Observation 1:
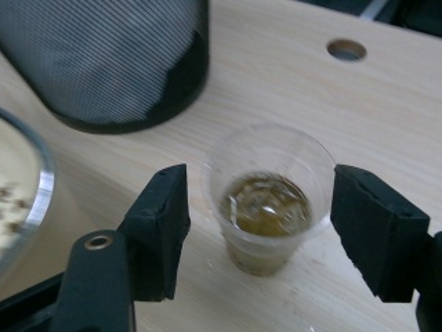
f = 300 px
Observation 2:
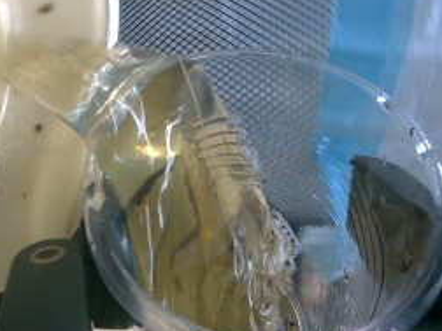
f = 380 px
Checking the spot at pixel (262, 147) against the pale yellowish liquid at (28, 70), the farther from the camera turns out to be the spot at pixel (262, 147).
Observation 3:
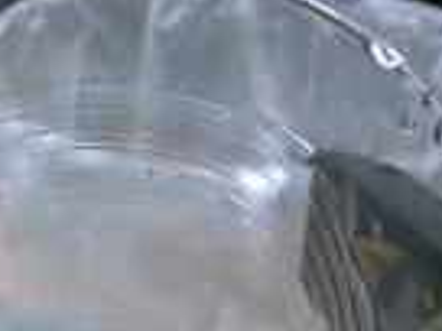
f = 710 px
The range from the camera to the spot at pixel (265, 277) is 15 centimeters.
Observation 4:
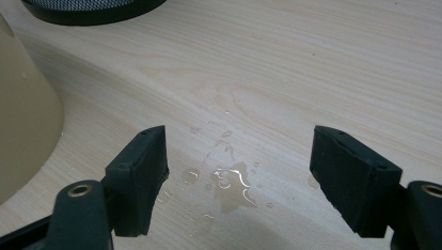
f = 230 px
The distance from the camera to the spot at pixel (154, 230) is 13 centimeters.
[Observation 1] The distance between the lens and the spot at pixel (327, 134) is 29 centimeters.
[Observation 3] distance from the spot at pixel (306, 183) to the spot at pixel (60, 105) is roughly 5 centimeters
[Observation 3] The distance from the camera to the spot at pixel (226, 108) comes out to 15 centimeters.
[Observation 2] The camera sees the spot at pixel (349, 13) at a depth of 13 centimeters.
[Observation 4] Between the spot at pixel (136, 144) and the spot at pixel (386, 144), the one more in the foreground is the spot at pixel (136, 144).
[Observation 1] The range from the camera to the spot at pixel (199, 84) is 31 centimeters.
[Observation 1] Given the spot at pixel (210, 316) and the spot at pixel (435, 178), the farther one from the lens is the spot at pixel (435, 178).
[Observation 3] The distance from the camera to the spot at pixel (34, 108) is 14 centimeters.
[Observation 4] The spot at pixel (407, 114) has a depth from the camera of 18 centimeters.
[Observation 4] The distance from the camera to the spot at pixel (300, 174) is 15 centimeters.
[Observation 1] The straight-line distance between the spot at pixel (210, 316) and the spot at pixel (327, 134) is 19 centimeters.
